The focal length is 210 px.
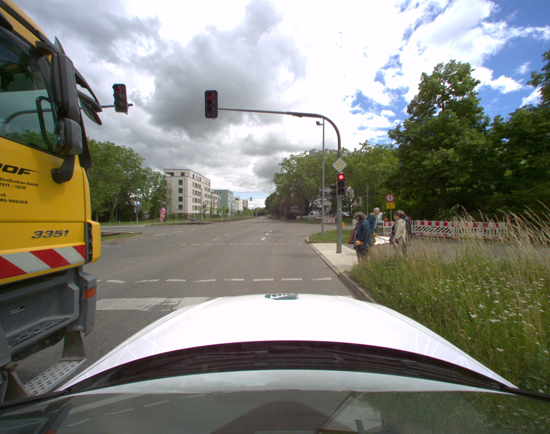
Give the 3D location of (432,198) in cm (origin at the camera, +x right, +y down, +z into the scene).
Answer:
(1415, -156, 1891)

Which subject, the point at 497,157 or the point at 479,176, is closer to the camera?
the point at 479,176

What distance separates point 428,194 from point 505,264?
66.1ft

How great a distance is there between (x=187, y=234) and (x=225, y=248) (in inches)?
389

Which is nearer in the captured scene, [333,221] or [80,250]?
[80,250]

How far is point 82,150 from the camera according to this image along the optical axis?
5.20 feet

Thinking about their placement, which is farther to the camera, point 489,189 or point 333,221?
point 333,221

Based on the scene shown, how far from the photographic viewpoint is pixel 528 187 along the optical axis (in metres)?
11.3

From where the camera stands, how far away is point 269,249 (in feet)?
30.1

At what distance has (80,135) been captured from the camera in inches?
57.8

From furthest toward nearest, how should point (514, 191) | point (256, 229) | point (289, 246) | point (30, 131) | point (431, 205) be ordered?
point (256, 229) → point (431, 205) → point (514, 191) → point (289, 246) → point (30, 131)

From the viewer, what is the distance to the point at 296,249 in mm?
9122

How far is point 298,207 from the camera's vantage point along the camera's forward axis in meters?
55.4

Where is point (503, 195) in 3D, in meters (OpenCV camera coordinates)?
(13.60, -1.21, 12.47)

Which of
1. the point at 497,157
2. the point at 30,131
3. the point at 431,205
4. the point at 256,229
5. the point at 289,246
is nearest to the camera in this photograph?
the point at 30,131

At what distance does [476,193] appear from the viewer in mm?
15425

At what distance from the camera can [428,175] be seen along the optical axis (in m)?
13.8

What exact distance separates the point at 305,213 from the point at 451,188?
3850cm

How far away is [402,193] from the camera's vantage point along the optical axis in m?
20.1

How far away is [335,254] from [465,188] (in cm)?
1385

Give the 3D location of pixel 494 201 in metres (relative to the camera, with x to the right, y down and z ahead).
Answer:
(12.39, -0.81, 11.84)

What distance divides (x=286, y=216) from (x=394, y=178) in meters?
36.6

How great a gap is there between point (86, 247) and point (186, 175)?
7925 centimetres
